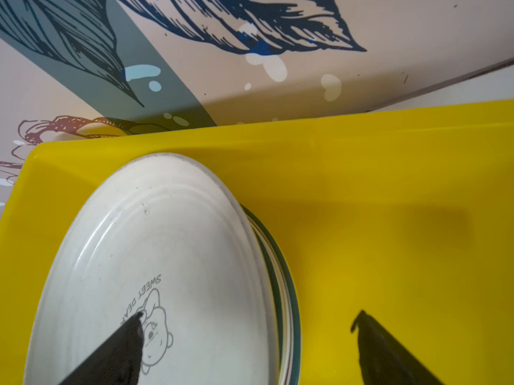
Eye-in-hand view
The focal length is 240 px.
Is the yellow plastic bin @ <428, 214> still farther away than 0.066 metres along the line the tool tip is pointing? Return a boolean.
True

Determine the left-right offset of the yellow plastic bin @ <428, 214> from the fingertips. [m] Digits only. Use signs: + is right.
0.127

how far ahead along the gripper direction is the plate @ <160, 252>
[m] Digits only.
0.067

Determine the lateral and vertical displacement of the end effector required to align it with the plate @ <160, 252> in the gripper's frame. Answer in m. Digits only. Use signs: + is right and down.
-0.060, 0.021

